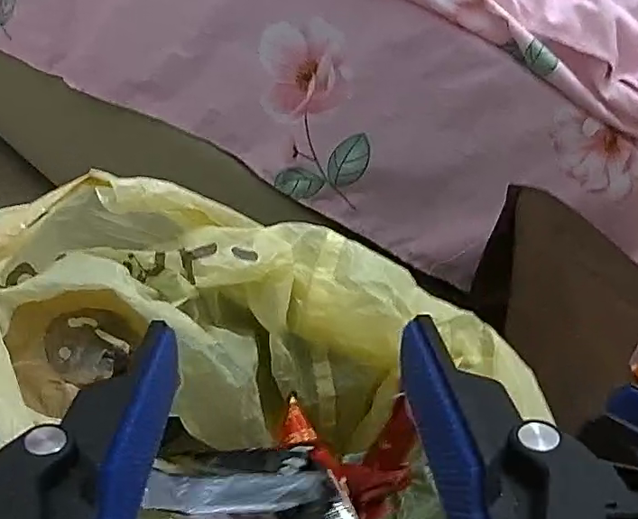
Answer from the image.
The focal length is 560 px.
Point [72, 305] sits 18 centimetres from the camera.
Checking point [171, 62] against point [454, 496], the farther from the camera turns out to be point [171, 62].
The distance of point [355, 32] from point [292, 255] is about 35 centimetres.
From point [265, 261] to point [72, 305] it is 9 centimetres.
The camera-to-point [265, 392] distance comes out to 26 centimetres.
